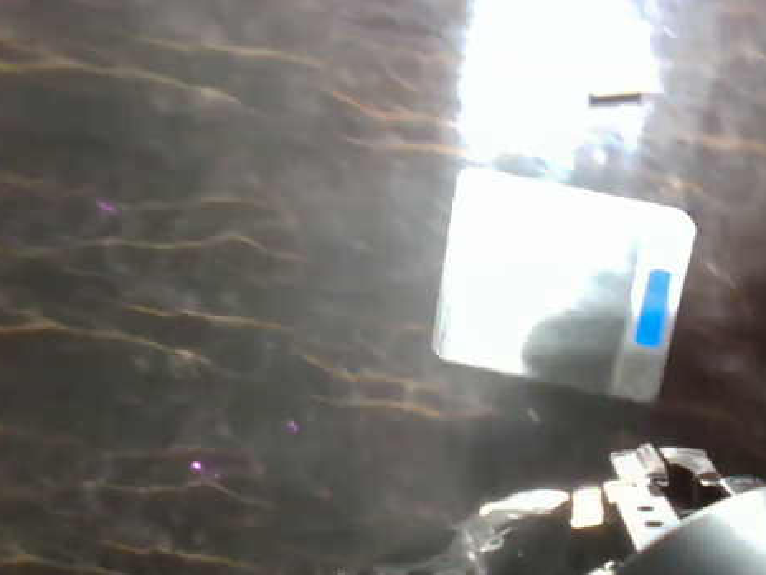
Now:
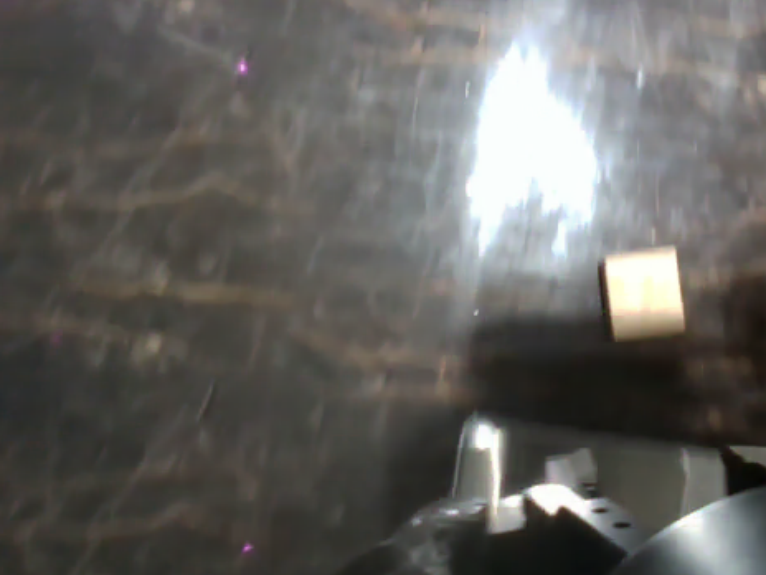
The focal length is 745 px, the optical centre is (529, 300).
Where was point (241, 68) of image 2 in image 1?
out of view
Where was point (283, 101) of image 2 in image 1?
out of view
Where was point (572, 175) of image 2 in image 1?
out of view
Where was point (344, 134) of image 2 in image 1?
out of view
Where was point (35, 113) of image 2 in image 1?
out of view
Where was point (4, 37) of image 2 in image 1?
out of view
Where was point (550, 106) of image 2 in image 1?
out of view
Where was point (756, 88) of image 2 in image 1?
out of view
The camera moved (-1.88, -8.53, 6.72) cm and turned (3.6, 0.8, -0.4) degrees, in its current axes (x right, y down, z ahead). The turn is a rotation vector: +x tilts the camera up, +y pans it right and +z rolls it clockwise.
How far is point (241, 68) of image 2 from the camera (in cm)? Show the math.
Match in image 1: out of view, so can't triangulate
Depth ~ 33.1 cm
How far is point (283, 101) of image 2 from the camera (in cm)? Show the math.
Match in image 1: out of view, so can't triangulate
Depth ~ 33.2 cm
